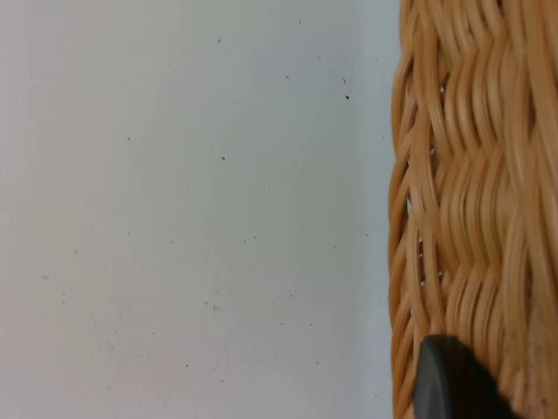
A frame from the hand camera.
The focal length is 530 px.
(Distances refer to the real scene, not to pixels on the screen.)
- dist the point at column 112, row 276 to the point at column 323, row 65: 18 cm.
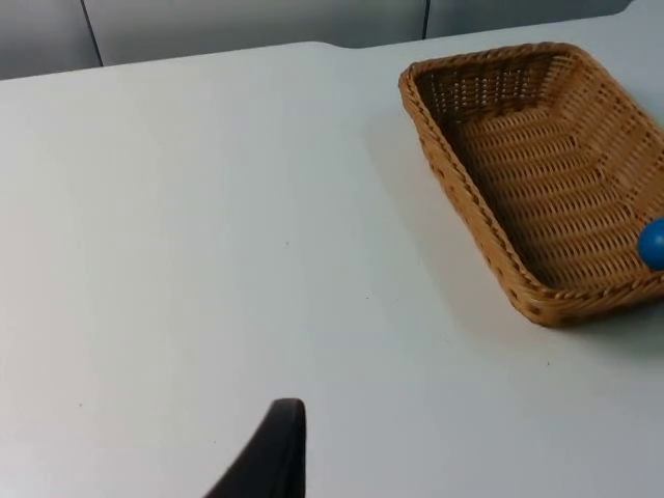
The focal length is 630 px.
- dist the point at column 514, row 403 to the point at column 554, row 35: 50 cm.
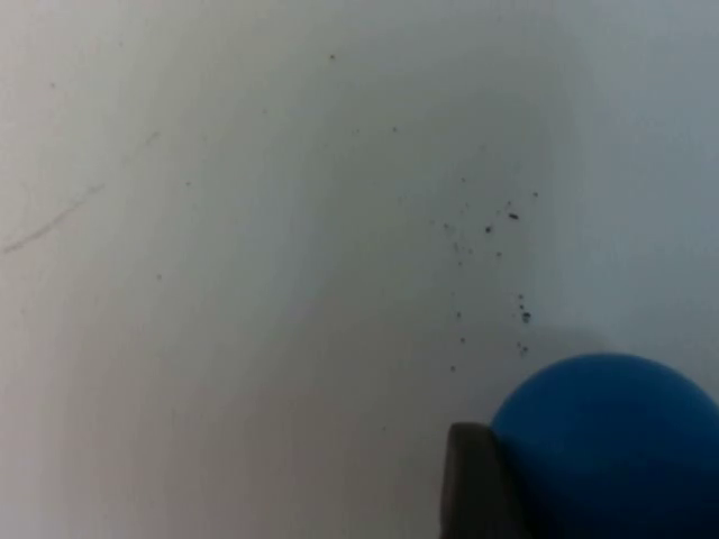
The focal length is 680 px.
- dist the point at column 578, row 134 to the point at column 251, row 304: 8 cm.
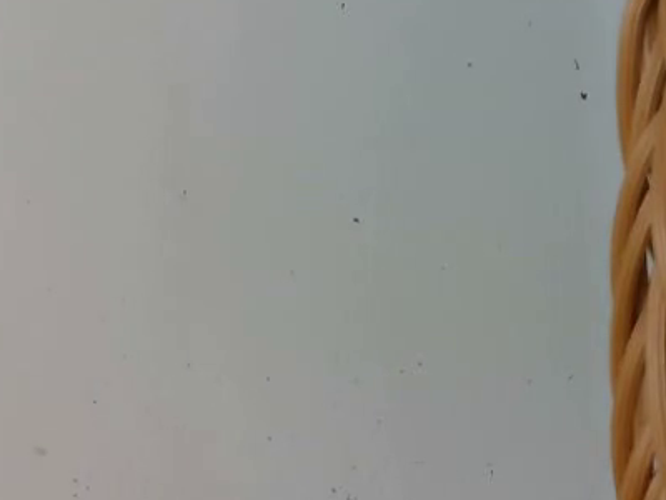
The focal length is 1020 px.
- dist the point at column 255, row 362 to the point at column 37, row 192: 7 cm.
